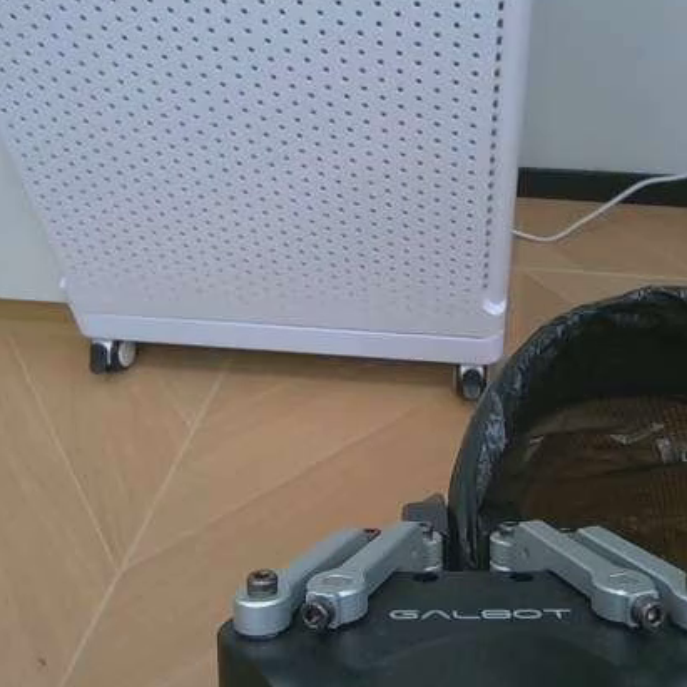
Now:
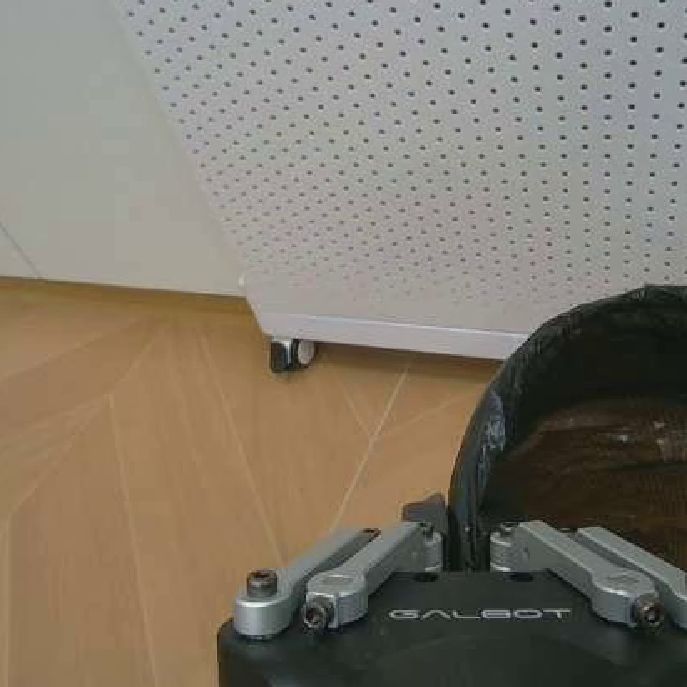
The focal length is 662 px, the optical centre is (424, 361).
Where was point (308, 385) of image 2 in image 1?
[128, 385]
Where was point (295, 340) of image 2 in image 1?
[116, 341]
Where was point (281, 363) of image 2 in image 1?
[102, 364]
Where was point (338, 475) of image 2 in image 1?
[160, 459]
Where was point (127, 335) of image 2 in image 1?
out of view
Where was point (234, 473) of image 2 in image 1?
[53, 465]
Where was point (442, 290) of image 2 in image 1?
[257, 289]
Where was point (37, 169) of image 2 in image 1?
out of view
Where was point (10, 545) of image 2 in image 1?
out of view
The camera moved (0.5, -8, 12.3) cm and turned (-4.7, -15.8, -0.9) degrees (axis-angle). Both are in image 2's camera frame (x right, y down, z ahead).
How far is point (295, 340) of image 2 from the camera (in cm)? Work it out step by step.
In image 1: (116, 341)
Lens distortion: small
With the camera's turn undone = (116, 341) rotated by (4.7, 15.8, 0.9) degrees = (317, 287)
Shift in y = 287 − 340 = -53 px
Pixels from centre = 287 − 361 = -74 px
Depth = (focal length × move down − pixels from centre × move ahead) / shift = (662 × (-8) − (-74) × 12.3) / (-53) = (-5296 − (-910.2)) / (-53) = -4385.8 / (-53) = 82.8 cm
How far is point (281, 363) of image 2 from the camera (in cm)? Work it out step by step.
In image 1: (102, 364)
Lens distortion: small
With the camera's turn undone = (102, 364) rotated by (4.7, 15.8, 0.9) degrees = (305, 308)
Shift in y = 308 − 363 = -55 px
Pixels from centre = 308 − 361 = -53 px
Depth = (focal length × move down − pixels from centre × move ahead) / shift = (662 × (-8) − (-53) × 12.3) / (-55) = (-5296 − (-651.9)) / (-55) = -4644.1 / (-55) = 84.4 cm
